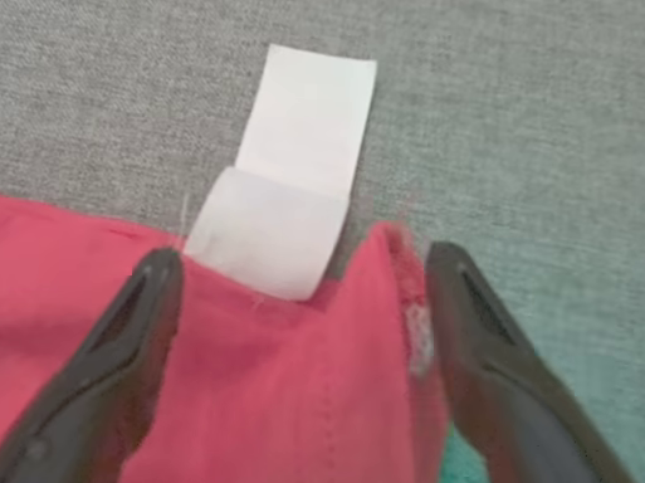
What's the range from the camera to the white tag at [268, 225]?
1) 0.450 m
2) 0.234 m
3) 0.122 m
3) 0.122 m

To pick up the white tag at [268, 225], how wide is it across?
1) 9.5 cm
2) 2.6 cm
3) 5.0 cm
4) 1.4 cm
2) 2.6 cm

